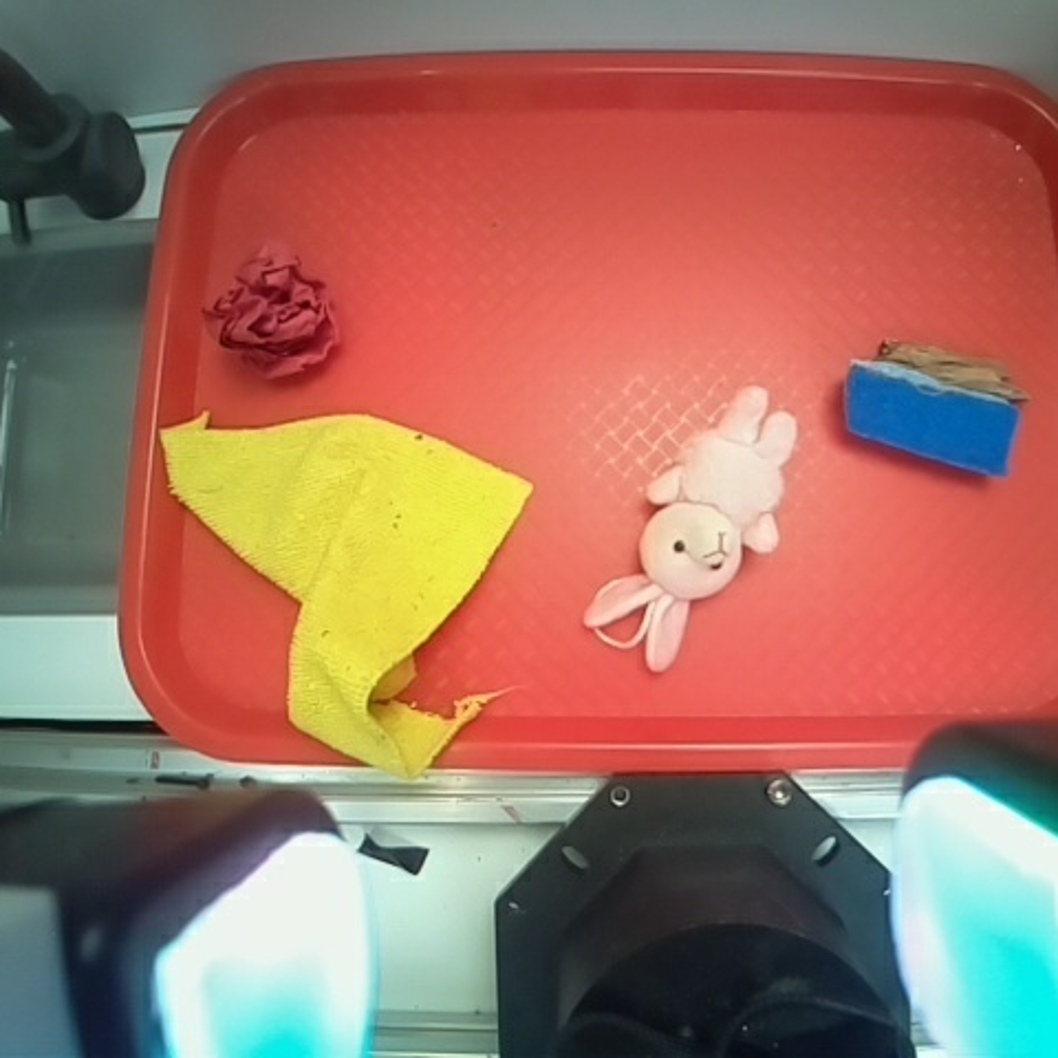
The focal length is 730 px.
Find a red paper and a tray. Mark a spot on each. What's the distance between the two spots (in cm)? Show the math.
Red paper: pixel (272, 314), depth ~ 28.0 cm
Tray: pixel (631, 715), depth ~ 28.1 cm
Offset across the image ~ 21.1 cm
Depth offset = 28.1 - 28.0 = 0.1 cm
Straight-line distance = sqrt(offset across the image**2 + depth offset**2) = sqrt(21.1**2 + 0.1**2) = 21.1 cm
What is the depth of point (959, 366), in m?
0.286
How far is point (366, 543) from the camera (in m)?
0.270
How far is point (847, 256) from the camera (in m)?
0.309
